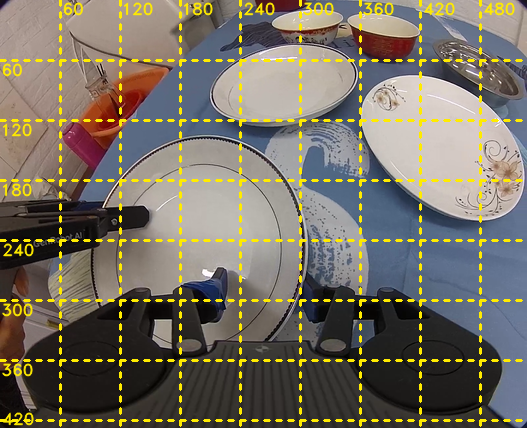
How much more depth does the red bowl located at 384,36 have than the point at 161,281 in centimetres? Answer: I'd say 6.7 centimetres.
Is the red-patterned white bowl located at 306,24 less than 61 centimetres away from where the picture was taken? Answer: yes
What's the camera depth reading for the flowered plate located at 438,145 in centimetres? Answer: Around 19.3 centimetres.
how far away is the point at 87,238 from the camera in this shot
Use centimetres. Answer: 11.6 centimetres or so.
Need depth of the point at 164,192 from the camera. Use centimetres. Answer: Somewhere near 18.0 centimetres.
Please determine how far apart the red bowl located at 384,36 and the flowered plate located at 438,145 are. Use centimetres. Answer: I get 16.5 centimetres.
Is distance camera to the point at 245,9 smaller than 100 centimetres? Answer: yes
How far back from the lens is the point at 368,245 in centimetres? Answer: The depth is 17.5 centimetres.
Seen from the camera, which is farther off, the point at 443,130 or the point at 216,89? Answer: I'd go with the point at 216,89.
